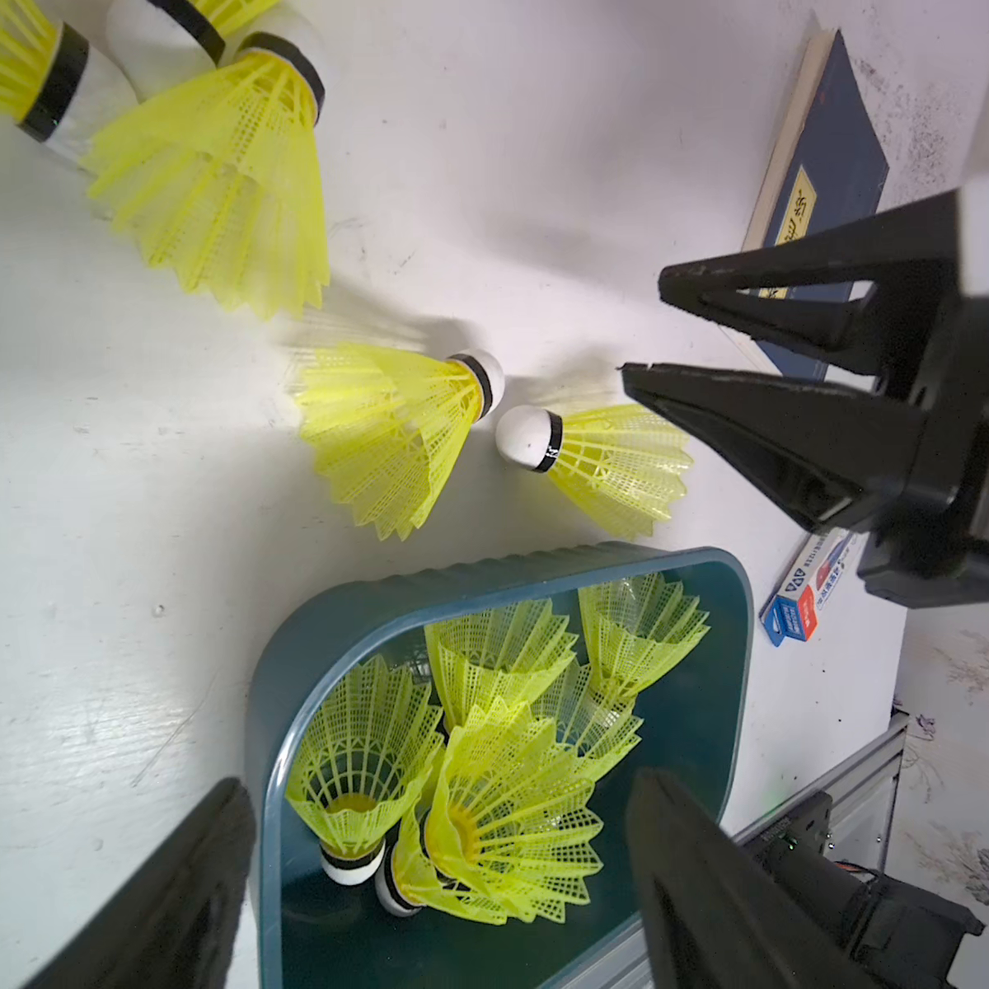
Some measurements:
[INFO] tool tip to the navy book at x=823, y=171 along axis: 13 inches.
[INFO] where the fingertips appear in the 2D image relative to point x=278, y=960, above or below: Above.
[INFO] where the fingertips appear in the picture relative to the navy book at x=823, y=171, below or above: Below.
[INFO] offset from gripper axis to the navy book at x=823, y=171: Right 9 inches / up 4 inches.
